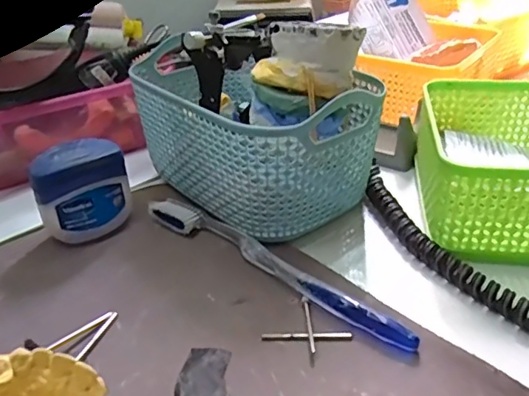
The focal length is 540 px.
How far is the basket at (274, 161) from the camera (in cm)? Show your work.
Edges: (129, 77), (379, 127)
Actual size across the view ~ 17.4 cm
Apparent size = sqrt((379 - 129)**2 + (127 - 77)**2) = 255 px
Distance = focal length * actual size / apparent size = 540 * 17.4 / 255 = 36.8 cm
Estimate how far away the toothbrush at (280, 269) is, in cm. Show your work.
Edges: (150, 202), (419, 344)
Actual size across the view ~ 17.4 cm
Apparent size = sqrt((419 - 150)**2 + (344 - 202)**2) = 304 px
Distance = focal length * actual size / apparent size = 540 * 17.4 / 304 = 30.9 cm
